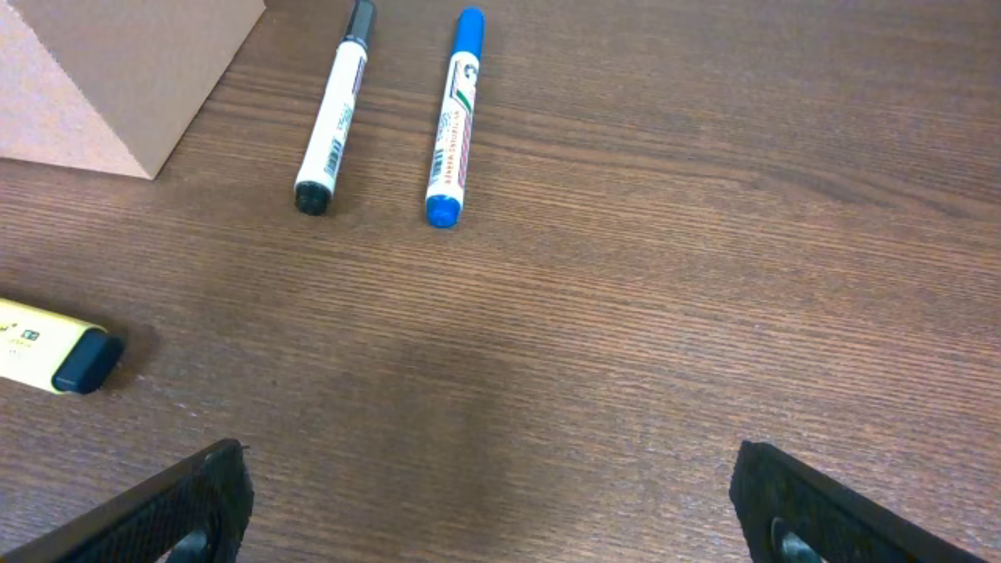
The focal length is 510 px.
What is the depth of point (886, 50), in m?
0.296
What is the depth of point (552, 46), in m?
0.287
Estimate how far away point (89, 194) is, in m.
0.226
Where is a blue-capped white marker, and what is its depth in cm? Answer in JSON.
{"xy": [446, 185], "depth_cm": 21.2}
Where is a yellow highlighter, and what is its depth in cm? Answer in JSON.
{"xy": [60, 352], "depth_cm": 17.4}
